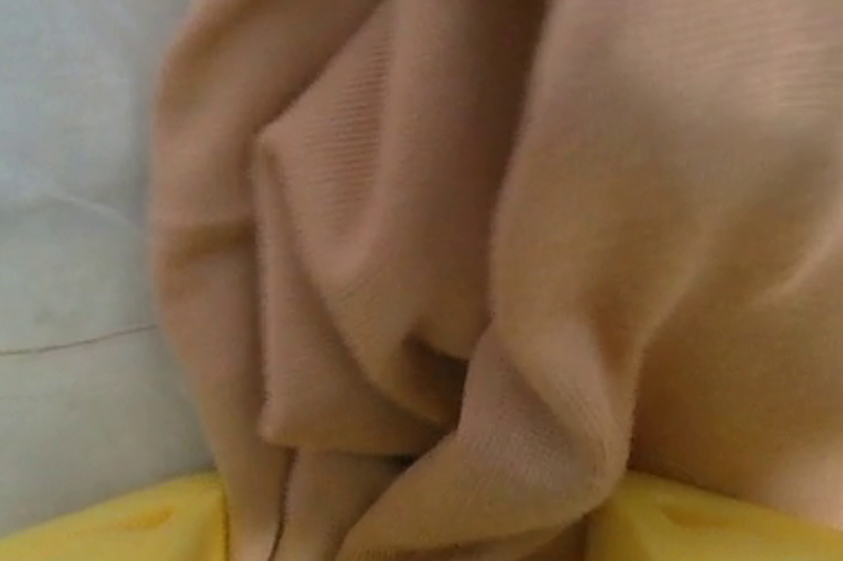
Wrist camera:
To be in line with the tan t-shirt @ (599, 100), the fingertips should slide 1.3 centimeters to the right.
In the wrist camera image, the vertical offset of the tan t-shirt @ (599, 100) from the gripper's pointing line is 5.0 centimeters up.
